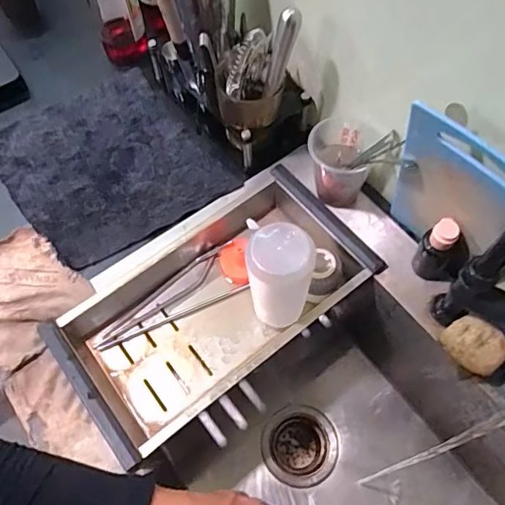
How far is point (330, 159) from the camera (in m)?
0.599
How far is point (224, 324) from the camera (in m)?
0.587
